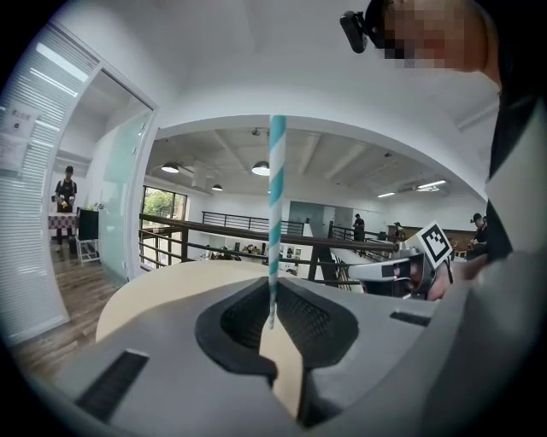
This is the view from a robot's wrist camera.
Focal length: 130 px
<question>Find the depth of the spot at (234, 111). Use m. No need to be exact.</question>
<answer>1.09m</answer>
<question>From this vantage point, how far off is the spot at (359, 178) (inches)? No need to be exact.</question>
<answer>213in</answer>
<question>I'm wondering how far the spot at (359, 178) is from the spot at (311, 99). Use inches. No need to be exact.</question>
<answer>228in</answer>
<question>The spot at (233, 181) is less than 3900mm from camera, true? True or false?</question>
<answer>False</answer>
